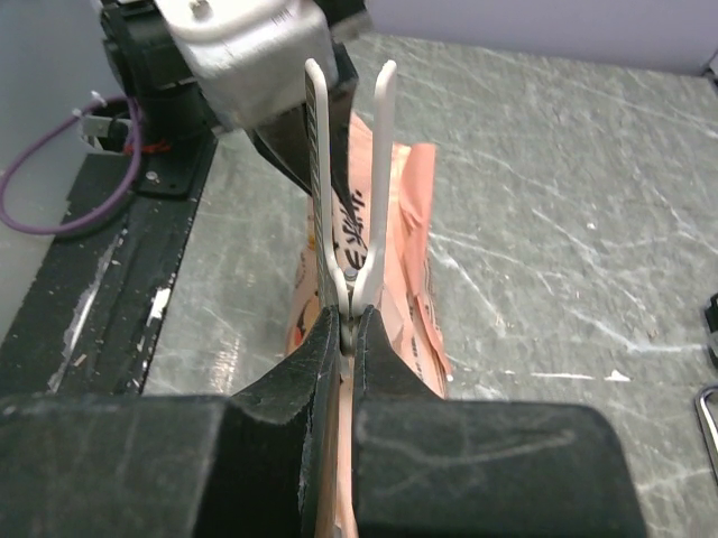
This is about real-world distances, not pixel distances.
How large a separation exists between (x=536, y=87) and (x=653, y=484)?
1.681 ft

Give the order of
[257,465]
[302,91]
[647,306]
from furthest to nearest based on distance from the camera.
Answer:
[647,306]
[302,91]
[257,465]

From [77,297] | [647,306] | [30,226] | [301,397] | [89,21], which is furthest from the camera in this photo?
[89,21]

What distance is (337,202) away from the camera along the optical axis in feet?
0.847

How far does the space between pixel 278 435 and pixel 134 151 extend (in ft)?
1.623

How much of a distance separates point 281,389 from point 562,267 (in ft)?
1.461

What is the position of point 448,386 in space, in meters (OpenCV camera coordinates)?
(0.070, 0.104, 0.384)

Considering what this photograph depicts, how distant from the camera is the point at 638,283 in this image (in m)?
0.468

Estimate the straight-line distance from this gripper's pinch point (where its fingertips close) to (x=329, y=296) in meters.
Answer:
0.011

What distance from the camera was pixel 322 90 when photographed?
0.391 feet

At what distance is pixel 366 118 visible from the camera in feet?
1.812

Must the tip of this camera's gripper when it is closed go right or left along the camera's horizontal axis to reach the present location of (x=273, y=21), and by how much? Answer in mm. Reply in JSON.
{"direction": "left", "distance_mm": 21}

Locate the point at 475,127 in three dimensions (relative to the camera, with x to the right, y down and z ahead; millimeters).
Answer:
(139, -180, 568)

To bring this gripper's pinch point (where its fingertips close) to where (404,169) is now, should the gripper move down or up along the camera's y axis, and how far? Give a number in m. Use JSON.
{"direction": "up", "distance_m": 0.092}

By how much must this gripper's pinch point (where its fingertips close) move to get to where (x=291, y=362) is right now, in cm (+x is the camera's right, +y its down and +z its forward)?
(-1.2, 0.3, -5.2)

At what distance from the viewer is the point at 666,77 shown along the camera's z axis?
0.681m

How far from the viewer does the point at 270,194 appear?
473 mm

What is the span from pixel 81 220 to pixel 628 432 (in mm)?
529

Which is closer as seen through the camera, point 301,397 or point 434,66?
point 301,397

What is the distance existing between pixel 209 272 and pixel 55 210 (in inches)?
6.62

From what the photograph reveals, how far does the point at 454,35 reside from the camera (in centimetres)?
68.9

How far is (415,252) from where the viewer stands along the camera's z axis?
0.312 meters

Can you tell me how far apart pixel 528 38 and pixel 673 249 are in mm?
403

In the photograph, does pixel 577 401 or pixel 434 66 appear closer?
pixel 577 401

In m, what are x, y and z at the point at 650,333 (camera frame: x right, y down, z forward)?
(0.282, 0.067, 0.435)

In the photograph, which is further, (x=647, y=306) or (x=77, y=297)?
(x=647, y=306)

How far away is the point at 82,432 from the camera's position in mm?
32
